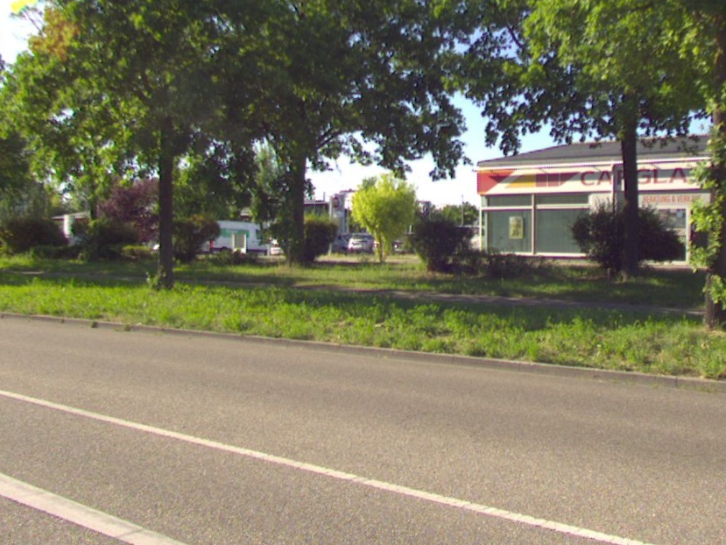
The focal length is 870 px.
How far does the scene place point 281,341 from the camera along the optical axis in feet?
45.0

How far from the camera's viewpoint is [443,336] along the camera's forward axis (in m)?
13.2

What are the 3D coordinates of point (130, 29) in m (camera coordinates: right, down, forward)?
(-4.45, -4.55, 16.67)

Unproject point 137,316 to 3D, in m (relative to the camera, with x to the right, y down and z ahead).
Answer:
(-4.27, 0.80, 16.82)

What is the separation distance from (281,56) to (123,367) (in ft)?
30.9

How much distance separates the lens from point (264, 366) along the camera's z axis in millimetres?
11451

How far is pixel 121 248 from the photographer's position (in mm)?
38196

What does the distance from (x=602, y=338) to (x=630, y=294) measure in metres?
7.91

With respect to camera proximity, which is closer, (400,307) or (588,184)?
(400,307)

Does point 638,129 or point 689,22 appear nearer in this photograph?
point 689,22

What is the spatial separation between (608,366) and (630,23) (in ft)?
23.3

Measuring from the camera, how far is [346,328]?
1409cm

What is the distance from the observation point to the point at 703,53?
459 inches

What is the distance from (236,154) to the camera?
2092 centimetres

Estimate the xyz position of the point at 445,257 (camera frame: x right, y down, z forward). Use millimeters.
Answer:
(2467, -469, 26071)

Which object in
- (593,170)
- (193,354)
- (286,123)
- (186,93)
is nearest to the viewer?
(193,354)

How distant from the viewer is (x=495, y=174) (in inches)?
1439

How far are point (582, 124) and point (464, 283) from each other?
514 centimetres

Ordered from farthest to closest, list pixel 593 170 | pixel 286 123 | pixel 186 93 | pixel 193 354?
1. pixel 593 170
2. pixel 286 123
3. pixel 186 93
4. pixel 193 354

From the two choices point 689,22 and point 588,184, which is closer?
point 689,22

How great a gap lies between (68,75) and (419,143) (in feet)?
40.4

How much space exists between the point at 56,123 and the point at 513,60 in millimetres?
10587

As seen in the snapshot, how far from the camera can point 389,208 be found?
3986 centimetres
